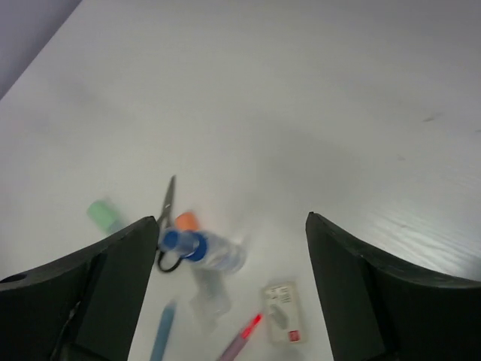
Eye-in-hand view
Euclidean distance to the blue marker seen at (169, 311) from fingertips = 21.4 centimetres.
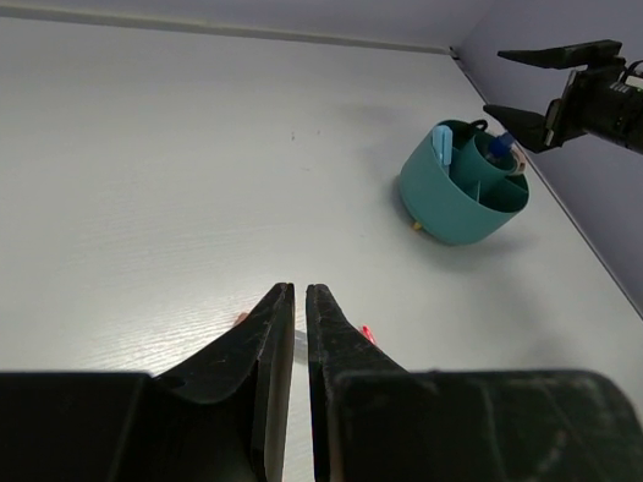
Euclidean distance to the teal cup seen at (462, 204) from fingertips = 43.2 centimetres.
